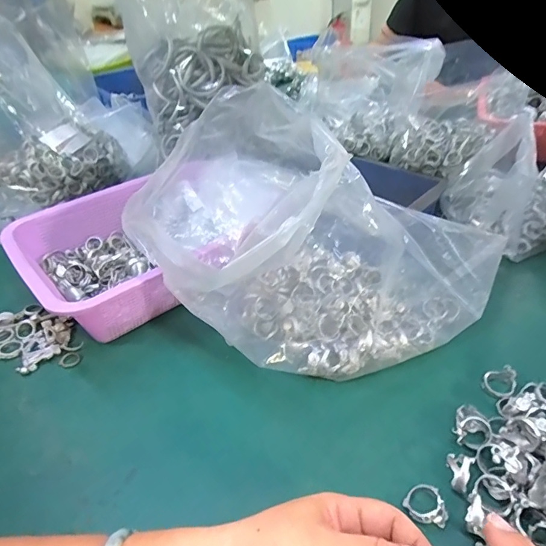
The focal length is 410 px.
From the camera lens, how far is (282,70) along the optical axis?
1.223 metres

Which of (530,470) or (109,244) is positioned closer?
(530,470)

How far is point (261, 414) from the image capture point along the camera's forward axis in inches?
14.40

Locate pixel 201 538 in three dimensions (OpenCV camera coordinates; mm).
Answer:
(-39, 145, 225)

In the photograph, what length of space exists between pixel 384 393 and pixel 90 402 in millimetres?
270

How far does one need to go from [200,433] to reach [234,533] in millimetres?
138

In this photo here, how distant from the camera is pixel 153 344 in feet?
1.433

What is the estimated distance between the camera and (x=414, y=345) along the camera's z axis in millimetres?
405

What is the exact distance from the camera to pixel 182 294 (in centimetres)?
37.4

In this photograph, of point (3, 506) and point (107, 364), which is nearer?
point (3, 506)

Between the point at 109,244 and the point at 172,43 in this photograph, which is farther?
the point at 172,43

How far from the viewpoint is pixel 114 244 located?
1.764 feet

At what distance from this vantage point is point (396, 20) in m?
1.118

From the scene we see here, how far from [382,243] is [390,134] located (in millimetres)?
255

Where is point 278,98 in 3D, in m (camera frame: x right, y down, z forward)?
(0.005, -0.165, 0.390)

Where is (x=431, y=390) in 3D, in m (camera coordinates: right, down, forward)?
(0.146, 0.108, 0.380)

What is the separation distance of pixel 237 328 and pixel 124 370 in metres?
0.118

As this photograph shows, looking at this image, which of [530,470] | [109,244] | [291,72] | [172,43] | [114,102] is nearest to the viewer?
[530,470]

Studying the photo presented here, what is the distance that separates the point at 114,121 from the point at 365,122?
53.4 cm

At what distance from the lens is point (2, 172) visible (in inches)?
24.72

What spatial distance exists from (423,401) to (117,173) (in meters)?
0.602

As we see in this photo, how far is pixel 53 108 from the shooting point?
864 mm

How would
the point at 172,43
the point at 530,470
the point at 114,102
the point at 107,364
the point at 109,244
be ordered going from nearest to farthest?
1. the point at 530,470
2. the point at 107,364
3. the point at 109,244
4. the point at 172,43
5. the point at 114,102
